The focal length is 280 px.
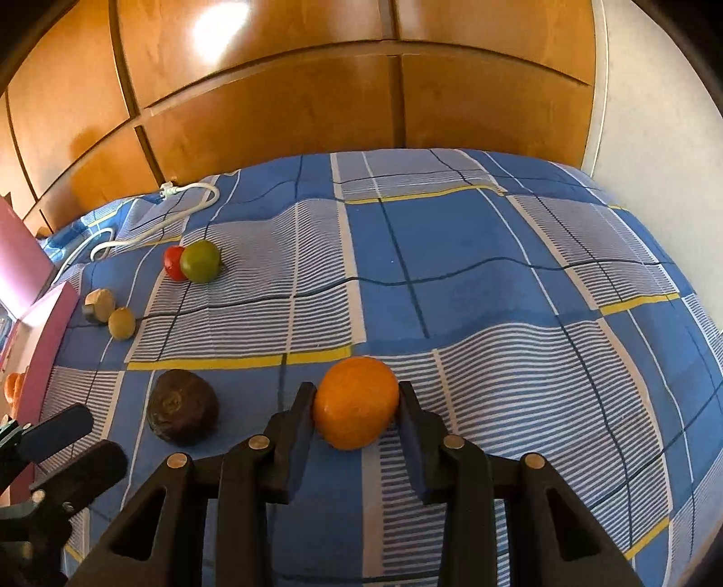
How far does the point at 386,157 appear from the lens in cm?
30.8

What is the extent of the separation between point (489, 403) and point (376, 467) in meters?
0.057

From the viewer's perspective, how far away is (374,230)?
20.9 centimetres

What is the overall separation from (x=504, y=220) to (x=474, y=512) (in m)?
0.220

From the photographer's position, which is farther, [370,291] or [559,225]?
[559,225]

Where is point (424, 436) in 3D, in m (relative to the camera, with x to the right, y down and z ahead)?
(0.023, 0.040, 0.083)

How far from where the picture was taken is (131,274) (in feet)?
0.708

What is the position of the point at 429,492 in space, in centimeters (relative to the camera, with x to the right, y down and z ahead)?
(2.1, 4.9, 6.4)

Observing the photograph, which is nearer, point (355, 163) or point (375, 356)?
point (375, 356)

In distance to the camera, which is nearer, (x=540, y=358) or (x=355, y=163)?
(x=540, y=358)

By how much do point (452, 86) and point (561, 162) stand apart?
0.863ft

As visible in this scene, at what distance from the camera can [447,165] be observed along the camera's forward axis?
0.922 feet

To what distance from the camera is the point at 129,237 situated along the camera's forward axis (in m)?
0.257

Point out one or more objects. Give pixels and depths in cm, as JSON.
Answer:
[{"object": "blue checked bed cover", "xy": [452, 253], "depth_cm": 18.2}]

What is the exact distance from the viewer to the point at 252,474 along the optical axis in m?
0.063

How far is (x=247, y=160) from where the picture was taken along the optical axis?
0.348m

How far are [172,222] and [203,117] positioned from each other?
185mm

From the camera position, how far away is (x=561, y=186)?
0.253 meters
